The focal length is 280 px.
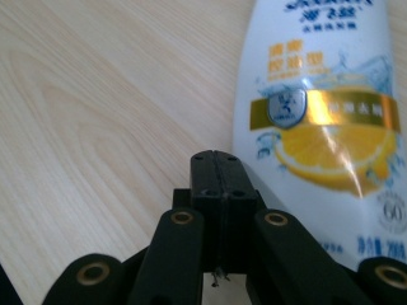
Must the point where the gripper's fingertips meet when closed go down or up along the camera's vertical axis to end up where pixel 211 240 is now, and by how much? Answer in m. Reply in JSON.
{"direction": "down", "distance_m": 0.018}

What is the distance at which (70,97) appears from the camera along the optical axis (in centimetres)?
15.2

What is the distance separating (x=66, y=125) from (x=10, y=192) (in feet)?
0.147

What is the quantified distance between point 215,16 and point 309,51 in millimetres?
72

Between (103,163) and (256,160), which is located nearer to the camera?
(256,160)

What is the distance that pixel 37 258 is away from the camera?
0.123 metres

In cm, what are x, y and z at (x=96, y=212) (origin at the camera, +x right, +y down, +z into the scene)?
(-5.1, 2.9, 12.8)

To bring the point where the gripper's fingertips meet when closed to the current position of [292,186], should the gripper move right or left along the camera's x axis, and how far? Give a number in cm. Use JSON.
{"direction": "right", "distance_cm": 3.3}

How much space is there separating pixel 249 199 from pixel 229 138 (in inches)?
2.51

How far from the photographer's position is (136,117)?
0.144 meters

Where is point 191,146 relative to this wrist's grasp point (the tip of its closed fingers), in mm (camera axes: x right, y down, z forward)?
(-7, -9, 23)

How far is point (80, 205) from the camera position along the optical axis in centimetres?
13.0

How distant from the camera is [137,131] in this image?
0.463 ft

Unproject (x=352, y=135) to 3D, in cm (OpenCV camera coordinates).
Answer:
(5.4, -0.6, 10.4)

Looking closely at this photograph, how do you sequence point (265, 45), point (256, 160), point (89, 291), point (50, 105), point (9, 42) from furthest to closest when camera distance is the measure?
point (9, 42)
point (50, 105)
point (265, 45)
point (256, 160)
point (89, 291)

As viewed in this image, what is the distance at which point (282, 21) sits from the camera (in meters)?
0.121

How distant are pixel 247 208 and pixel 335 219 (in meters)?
0.045

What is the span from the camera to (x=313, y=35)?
0.377ft

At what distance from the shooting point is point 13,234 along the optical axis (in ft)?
0.420

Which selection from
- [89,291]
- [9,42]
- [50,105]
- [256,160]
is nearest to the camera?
[89,291]

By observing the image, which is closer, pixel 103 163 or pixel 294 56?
pixel 294 56

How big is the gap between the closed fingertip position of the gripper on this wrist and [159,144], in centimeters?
3.6

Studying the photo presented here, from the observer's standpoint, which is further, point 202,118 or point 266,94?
point 202,118

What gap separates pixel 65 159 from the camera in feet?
0.456

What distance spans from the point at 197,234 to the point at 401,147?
0.090 metres

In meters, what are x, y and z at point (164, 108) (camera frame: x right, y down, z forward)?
(-0.021, -0.023, 0.145)
